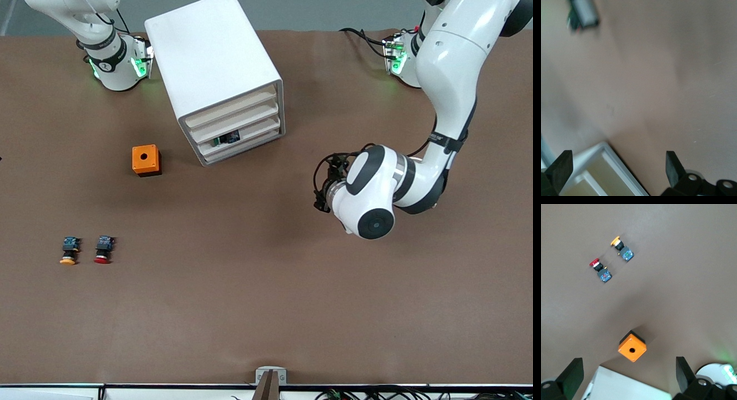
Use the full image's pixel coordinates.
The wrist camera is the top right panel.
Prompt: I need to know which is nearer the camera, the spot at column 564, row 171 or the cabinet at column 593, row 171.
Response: spot at column 564, row 171

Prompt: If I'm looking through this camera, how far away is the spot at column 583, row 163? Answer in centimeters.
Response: 33.1

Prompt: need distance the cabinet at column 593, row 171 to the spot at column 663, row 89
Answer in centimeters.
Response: 25.2

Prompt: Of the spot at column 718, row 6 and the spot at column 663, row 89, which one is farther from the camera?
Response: spot at column 663, row 89

